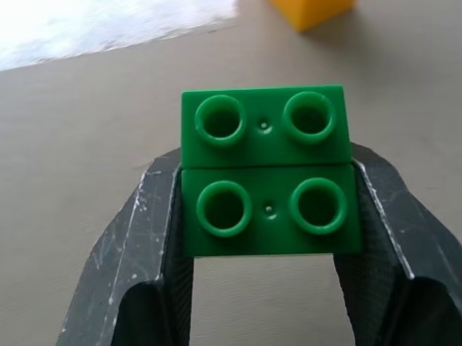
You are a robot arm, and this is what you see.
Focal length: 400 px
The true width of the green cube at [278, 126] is 15 millimeters.
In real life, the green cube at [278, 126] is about 31 millimeters long.
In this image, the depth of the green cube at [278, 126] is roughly 76 millimeters.
